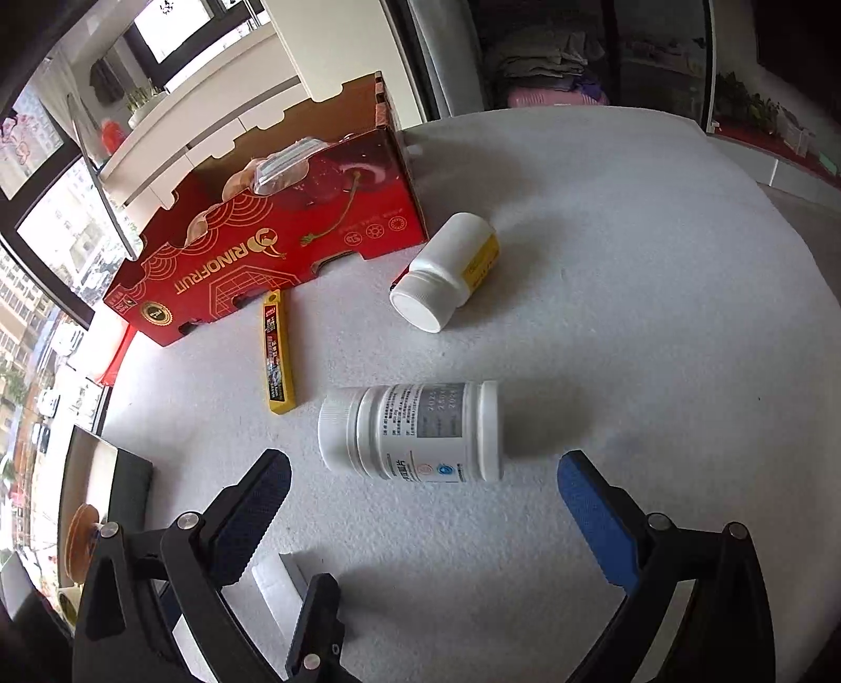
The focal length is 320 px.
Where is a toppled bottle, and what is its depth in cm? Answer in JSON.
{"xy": [414, 430], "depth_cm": 10.7}
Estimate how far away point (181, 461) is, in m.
0.176
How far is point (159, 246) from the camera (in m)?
0.249
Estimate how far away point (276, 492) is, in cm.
9.3
